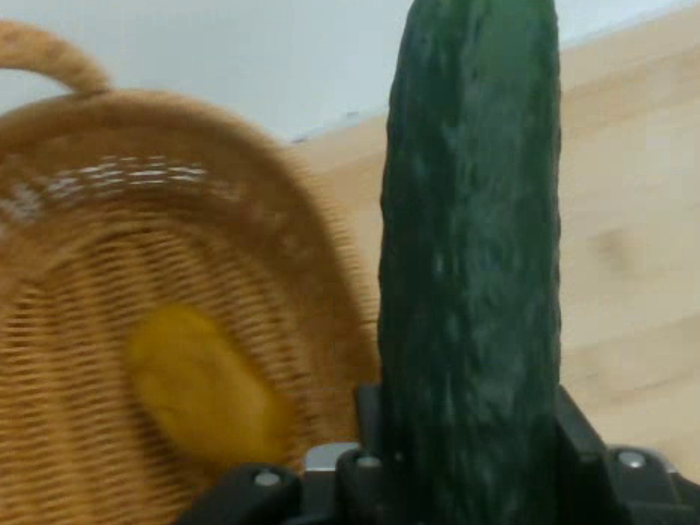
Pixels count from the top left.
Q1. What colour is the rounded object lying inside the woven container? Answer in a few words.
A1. Dark yellow

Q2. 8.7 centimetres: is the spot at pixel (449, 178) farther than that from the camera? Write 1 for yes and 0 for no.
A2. 1

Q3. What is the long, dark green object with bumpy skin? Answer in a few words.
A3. A cucumber

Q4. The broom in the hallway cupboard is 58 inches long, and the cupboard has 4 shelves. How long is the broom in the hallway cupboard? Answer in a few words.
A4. 58 inches

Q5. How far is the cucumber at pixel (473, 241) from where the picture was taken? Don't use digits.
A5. Fifteen centimetres

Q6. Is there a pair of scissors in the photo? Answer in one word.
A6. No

